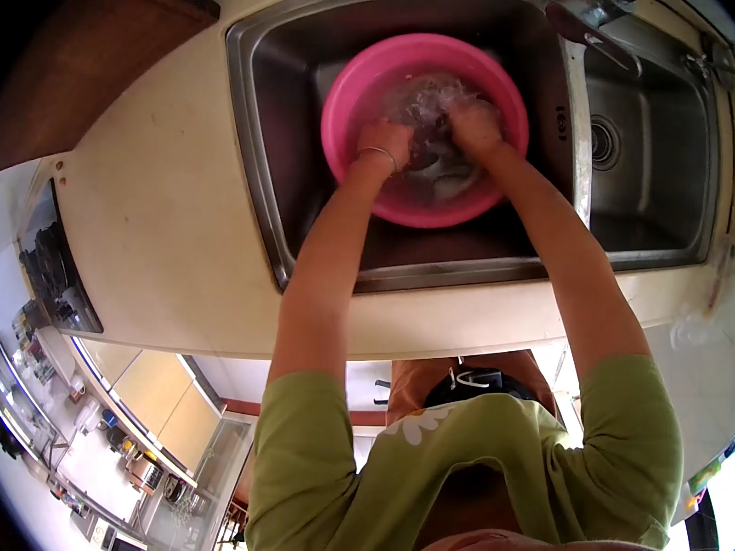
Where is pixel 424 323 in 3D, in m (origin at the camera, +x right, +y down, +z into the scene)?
(0.068, 0.057, 0.330)

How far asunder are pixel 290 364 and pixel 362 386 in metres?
1.297

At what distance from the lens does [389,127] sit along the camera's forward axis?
0.346 meters

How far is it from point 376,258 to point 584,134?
333 millimetres

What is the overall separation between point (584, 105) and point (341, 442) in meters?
0.423

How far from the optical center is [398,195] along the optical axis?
412 millimetres

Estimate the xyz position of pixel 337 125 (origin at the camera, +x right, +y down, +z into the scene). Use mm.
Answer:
(-47, -222, 375)

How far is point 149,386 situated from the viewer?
1193mm

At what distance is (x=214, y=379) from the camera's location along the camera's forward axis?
1761 mm

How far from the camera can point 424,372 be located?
1.779 ft

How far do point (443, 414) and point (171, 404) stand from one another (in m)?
1.806

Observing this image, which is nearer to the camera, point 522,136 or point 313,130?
point 522,136

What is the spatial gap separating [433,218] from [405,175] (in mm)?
81

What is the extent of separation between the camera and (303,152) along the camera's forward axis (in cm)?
40.5

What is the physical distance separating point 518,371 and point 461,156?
1.410 ft

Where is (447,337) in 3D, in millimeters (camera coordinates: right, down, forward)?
(97, 76, 333)

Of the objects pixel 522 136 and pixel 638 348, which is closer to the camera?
pixel 638 348

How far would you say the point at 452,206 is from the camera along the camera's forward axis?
39.8 centimetres

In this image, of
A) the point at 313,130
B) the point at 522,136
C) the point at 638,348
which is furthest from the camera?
the point at 313,130

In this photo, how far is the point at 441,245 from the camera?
42.0 cm

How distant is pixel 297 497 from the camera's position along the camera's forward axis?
0.141m

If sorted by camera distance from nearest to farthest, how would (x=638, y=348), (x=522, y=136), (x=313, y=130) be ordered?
(x=638, y=348) < (x=522, y=136) < (x=313, y=130)
